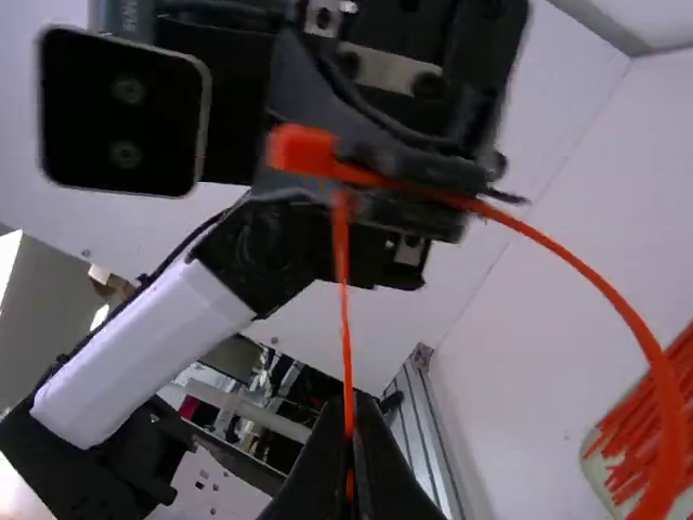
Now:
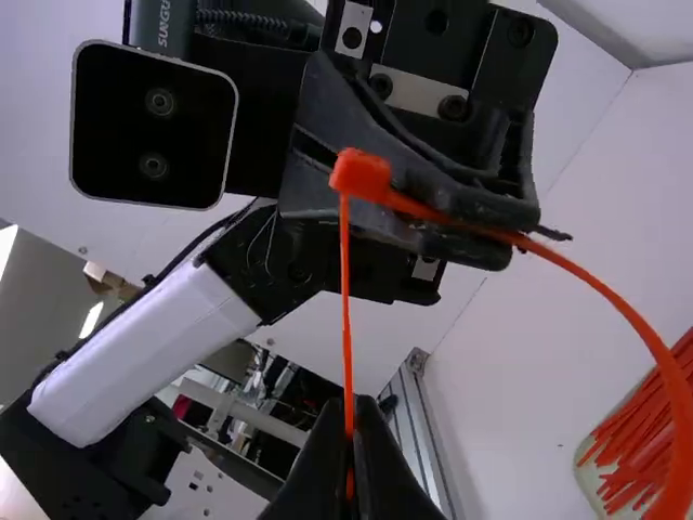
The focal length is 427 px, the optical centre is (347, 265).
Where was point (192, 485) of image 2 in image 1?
[198, 485]
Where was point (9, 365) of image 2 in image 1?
[17, 369]
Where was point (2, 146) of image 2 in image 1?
[3, 152]
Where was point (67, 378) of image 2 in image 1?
[68, 381]
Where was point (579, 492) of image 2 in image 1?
[586, 484]
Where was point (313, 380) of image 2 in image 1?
[319, 378]
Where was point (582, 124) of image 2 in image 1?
[582, 114]
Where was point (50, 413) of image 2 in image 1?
[52, 416]
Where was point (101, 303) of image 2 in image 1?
[106, 306]
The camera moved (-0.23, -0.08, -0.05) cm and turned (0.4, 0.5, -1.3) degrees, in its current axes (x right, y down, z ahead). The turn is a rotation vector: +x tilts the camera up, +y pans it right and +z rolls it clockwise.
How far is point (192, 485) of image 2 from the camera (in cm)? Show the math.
In image 1: (198, 485)
Lens distortion: small
With the camera's turn undone = (198, 485) rotated by (-0.4, -0.5, 1.3) degrees = (188, 486)
Disparity in x = 188 - 192 = -4 px, too small to triangulate
Depth ~ 34.7 cm
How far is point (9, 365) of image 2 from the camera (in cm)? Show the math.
In image 1: (17, 369)
Lens distortion: small
With the camera's turn undone = (17, 369) rotated by (-0.4, -0.5, 1.3) degrees = (8, 365)
Disparity in x = 8 - 9 = -1 px, too small to triangulate
Depth ~ 300.9 cm
